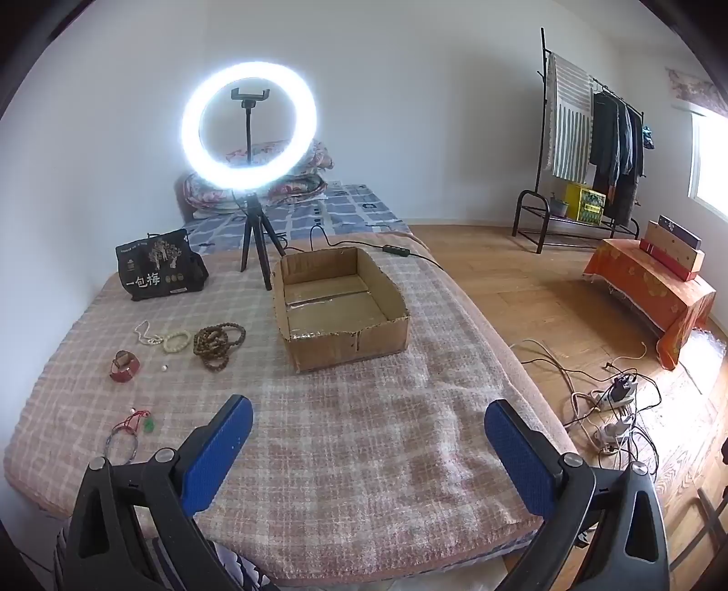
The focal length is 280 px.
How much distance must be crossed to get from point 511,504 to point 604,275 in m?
1.539

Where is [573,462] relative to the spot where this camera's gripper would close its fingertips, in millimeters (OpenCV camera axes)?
(61, 8, -71)

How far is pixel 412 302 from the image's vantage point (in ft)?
1.626

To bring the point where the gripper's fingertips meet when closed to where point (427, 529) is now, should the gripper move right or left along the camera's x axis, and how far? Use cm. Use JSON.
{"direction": "right", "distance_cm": 5.5}

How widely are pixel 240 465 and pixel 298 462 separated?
2.61 inches

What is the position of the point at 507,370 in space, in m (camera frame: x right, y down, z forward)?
(0.206, 0.079, 0.366)

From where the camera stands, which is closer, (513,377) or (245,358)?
(513,377)

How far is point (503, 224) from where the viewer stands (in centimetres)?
201.6

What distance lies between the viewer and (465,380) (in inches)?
13.62

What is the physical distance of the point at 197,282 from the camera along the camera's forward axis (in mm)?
547

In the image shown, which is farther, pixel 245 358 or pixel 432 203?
pixel 432 203

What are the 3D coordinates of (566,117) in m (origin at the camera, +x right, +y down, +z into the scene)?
(1.343, -1.333, 1.146)

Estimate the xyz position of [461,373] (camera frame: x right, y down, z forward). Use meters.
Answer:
(0.128, 0.077, 0.357)

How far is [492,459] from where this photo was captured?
25.1cm

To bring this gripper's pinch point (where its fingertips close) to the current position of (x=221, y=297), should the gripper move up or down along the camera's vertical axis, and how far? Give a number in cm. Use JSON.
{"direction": "up", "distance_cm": 7.5}

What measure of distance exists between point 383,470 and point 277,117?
1.828 m

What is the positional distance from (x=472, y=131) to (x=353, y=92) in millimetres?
858

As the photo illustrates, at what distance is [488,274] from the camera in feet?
4.317

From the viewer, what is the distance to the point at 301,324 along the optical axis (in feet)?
1.448

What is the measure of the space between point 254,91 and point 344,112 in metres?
1.362

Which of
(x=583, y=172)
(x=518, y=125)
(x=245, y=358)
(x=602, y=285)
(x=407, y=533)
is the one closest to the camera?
(x=407, y=533)

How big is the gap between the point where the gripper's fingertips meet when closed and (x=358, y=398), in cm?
20.7

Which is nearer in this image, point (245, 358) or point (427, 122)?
point (245, 358)

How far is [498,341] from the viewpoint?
0.422m

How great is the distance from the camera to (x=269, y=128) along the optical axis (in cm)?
135.9

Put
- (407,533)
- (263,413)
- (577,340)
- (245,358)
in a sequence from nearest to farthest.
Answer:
(407,533) → (263,413) → (245,358) → (577,340)

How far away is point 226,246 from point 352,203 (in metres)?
0.645
